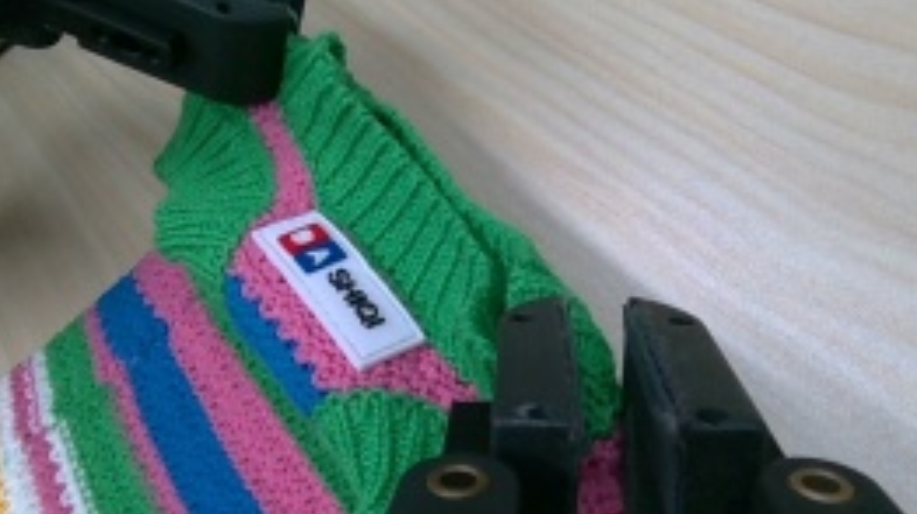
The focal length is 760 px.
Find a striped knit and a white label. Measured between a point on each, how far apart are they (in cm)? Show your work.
Striped knit: pixel (187, 449), depth ≈ 16.3 cm
White label: pixel (341, 288), depth ≈ 12.6 cm
Offset across the image ≈ 5.4 cm
Depth offset = 16.3 - 12.6 = 3.7 cm
Straight-line distance = √(offset across the image² + depth offset²) = √(5.4² + 3.7²) = 6.5 cm
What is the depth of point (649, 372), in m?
0.087
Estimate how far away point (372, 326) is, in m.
0.118
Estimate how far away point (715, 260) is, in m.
0.162
